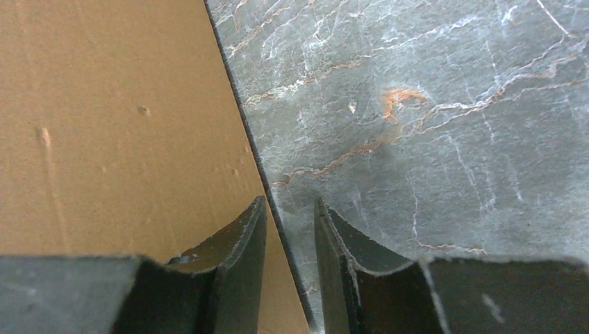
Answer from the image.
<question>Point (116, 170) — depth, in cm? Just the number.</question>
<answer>10.6</answer>
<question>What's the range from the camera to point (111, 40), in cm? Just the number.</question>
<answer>11.8</answer>
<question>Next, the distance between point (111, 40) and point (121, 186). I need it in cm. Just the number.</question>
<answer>5.9</answer>
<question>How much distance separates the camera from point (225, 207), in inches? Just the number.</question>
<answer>5.6</answer>
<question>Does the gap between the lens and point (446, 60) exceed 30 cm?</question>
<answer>No</answer>
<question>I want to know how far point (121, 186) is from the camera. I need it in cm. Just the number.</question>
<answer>10.6</answer>
